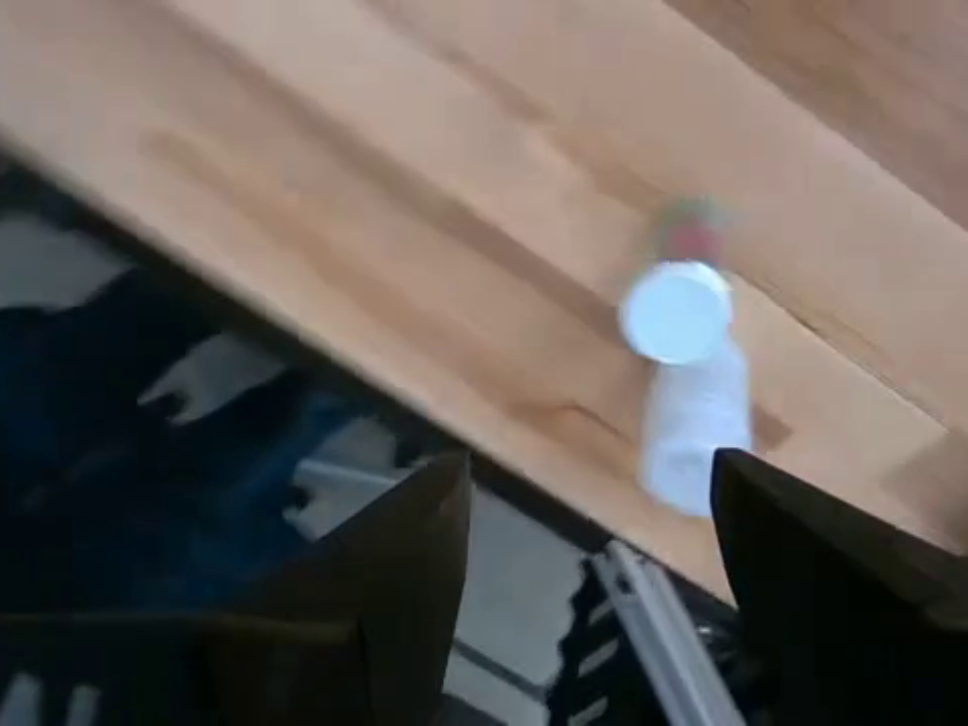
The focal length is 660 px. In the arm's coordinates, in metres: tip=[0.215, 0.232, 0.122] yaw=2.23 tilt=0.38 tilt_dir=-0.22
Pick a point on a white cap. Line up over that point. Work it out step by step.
White cap: at (674, 313)
Where the gripper would land: (666, 277)
Error right in the picture ≈ 0.003 m
Error up in the picture ≈ -0.009 m
Picture right, in the arm's axes = (cos(yaw), sin(yaw)) = (cos(2.23), sin(2.23)) = (-0.612, 0.790)
Picture up, in the arm's axes = (-sin(yaw), cos(yaw)) = (-0.790, -0.612)
Move = error right · picture right + error up · picture up = 0.003 · (-0.612, 0.790) + (-0.009) · (-0.790, -0.612) = (0.005, 0.008) m
New position = tip + move = (0.215, 0.232) + (0.005, 0.008) = (0.220, 0.240) m
Length of the move = √(0.005² + 0.008²) = 0.009 m
Lined up before the move (within 0.02 m)? 0.009 < 0.02, so yes
